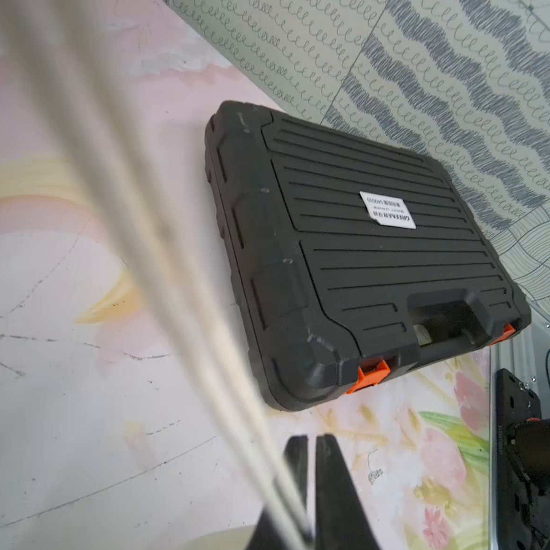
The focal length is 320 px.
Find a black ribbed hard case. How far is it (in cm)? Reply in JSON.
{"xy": [338, 280], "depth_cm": 25.7}
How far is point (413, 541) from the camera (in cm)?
26.3
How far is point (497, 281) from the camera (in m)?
0.400
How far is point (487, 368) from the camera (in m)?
0.431
